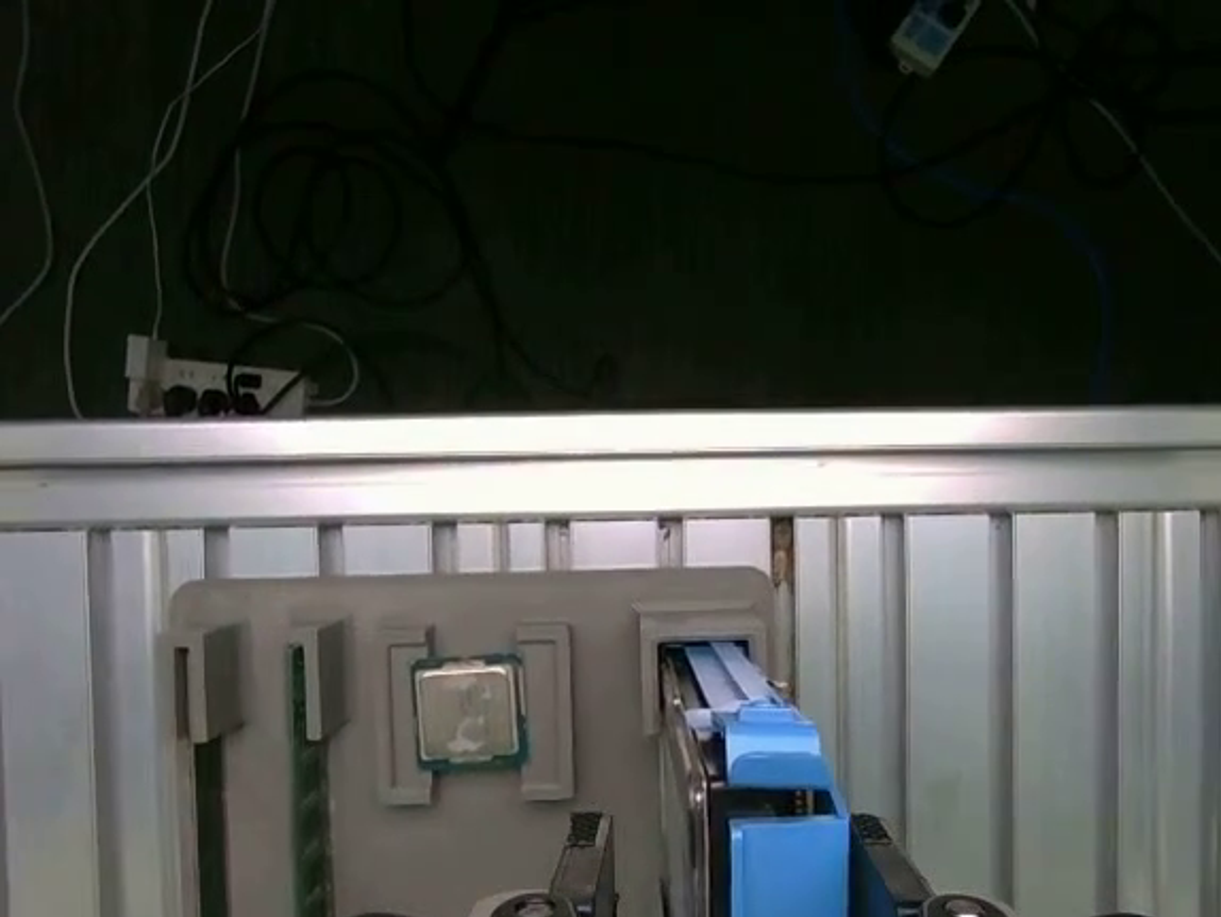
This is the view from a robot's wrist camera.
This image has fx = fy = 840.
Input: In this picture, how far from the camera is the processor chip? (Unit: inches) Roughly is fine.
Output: around 11 in
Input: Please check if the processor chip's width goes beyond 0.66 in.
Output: yep
